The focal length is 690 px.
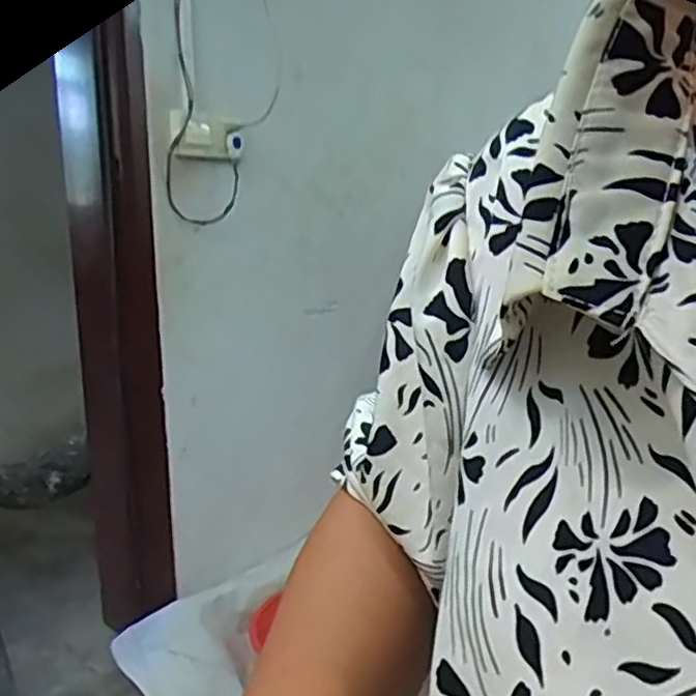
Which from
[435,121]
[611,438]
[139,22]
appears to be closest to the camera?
[611,438]

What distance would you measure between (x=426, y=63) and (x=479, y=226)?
1.908 m

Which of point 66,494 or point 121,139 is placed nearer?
point 121,139

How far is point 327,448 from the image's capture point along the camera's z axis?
74.08 inches

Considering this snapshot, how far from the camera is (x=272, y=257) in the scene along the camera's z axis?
167.1 centimetres

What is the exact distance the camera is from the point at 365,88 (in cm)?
181.0

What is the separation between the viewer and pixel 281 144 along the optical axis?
157.8cm

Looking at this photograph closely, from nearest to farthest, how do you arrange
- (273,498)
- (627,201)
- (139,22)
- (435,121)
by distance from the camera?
(627,201) < (139,22) < (273,498) < (435,121)

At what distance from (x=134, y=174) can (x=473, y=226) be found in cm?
122.6

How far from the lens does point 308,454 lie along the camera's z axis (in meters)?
1.832

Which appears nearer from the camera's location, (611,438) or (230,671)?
(611,438)

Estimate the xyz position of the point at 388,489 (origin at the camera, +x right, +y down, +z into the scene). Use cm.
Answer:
(1.7, 6.0, 28.9)

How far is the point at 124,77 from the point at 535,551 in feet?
4.133

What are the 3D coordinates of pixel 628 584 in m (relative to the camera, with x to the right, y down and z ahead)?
(0.067, 0.056, 0.164)

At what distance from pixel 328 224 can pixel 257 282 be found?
321 mm

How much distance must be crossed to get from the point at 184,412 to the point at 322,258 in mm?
561

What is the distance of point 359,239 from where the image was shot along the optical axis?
1963 mm

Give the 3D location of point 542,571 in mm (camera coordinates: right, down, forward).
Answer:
(53, 61, 186)

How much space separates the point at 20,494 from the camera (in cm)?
234.6

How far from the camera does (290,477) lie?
70.66 inches

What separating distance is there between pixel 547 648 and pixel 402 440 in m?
0.122

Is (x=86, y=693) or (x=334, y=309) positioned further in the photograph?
(x=334, y=309)

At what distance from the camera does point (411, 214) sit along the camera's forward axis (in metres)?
2.086
